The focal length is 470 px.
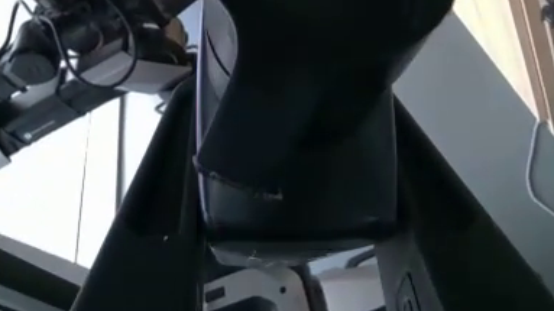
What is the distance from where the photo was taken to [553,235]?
109.4 cm

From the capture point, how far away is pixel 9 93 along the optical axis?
582 mm

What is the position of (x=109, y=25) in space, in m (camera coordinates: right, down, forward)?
(-0.203, -0.158, 0.543)

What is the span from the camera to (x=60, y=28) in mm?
529

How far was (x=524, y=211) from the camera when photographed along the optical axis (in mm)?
1148

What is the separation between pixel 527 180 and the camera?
1173 mm

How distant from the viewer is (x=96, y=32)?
541mm

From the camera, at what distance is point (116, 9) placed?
532 millimetres

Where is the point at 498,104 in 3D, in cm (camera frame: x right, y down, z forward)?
(59.1, -13.9, 129.8)

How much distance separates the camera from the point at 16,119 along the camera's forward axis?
60.6 centimetres

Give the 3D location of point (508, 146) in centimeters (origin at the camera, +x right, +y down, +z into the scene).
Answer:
(58.1, -2.5, 123.3)

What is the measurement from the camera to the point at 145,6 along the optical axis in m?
0.547
